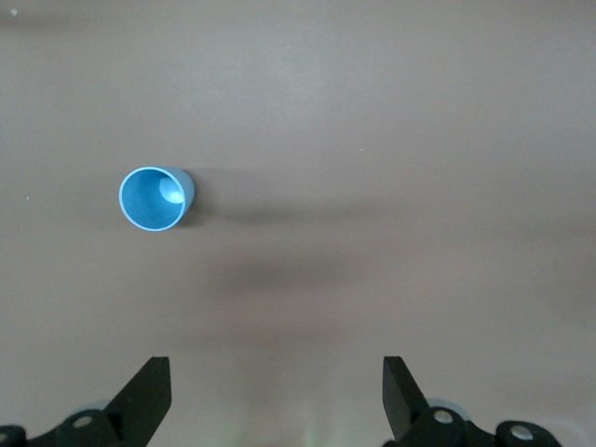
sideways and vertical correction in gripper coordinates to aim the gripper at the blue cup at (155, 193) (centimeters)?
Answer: left 19.0 centimeters; up 8.0 centimeters
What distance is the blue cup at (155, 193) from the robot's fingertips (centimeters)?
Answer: approximately 39.8 centimeters
